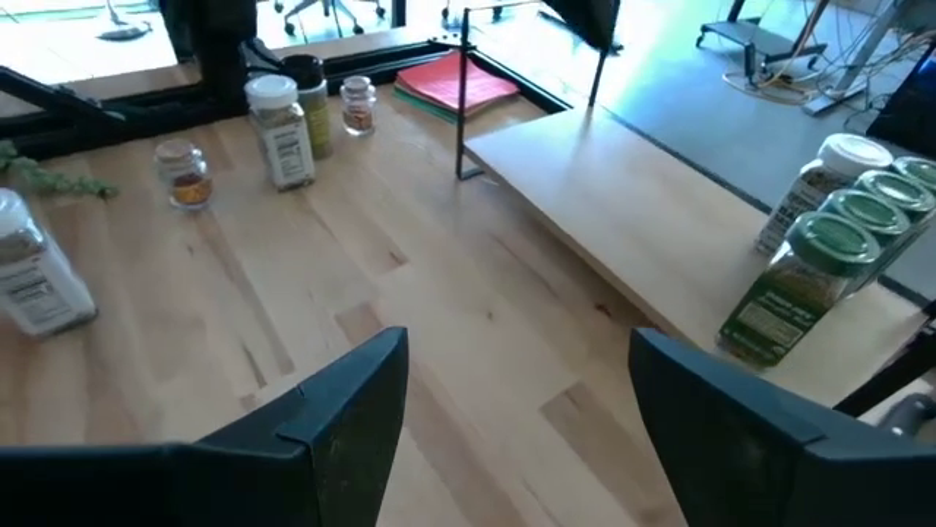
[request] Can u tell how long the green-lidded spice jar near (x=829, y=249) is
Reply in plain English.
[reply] I'd say 112 mm.
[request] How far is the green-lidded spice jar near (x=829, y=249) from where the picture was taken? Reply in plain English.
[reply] That's 271 mm.
